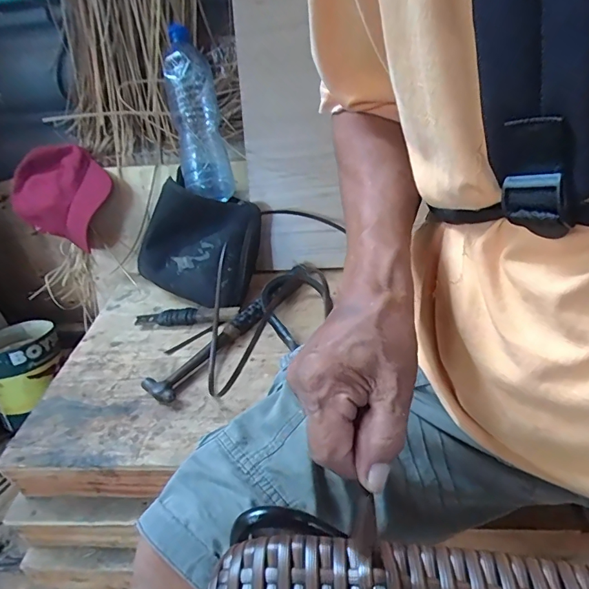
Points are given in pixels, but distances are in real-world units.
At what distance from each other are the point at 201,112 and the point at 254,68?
112mm

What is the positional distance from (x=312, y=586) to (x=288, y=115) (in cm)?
67.5

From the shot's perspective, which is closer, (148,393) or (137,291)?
(148,393)

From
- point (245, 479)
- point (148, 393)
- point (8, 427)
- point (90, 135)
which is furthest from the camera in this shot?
point (8, 427)

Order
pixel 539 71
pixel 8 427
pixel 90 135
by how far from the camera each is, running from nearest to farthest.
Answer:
pixel 539 71, pixel 90 135, pixel 8 427

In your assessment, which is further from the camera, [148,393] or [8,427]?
[8,427]

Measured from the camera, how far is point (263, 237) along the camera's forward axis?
2.331 feet

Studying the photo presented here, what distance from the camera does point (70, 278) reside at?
83.7cm

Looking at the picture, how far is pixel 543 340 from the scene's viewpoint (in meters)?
0.237

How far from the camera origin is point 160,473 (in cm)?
47.4

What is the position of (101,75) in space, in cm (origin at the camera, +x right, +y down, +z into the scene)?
(-35.5, -40.2, 79.4)

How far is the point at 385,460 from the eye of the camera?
22.3 centimetres

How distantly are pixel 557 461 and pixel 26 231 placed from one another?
1220 mm

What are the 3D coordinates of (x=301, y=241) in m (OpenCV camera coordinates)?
(0.012, -0.088, 0.723)

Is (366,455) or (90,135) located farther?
(90,135)

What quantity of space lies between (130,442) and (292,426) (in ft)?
0.773

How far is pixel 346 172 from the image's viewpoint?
0.339 metres

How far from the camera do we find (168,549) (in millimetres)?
316

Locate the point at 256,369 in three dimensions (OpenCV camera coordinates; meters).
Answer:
(-0.050, 0.097, 0.563)

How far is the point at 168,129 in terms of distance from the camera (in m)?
0.793

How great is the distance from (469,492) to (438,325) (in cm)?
14.5

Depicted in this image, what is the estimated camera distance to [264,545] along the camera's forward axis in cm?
23.1

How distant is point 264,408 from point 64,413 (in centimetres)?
30.5
